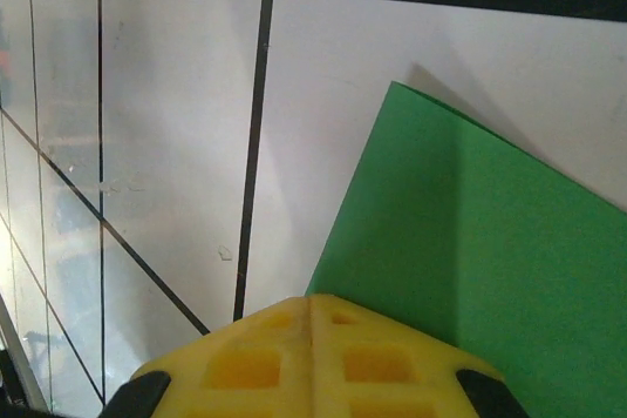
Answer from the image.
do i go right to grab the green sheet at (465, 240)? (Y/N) Y.
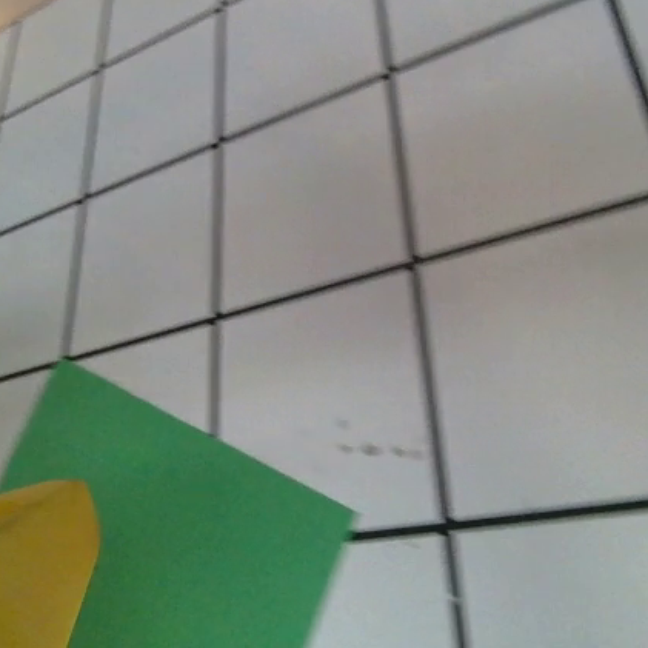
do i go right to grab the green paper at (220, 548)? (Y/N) N.
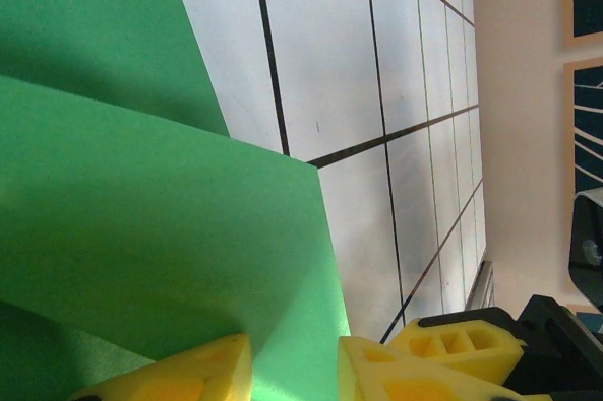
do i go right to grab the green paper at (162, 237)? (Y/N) N.
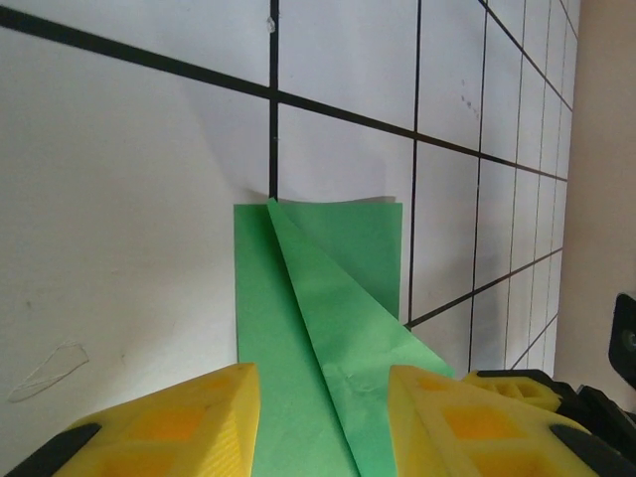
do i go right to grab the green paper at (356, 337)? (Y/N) Y.
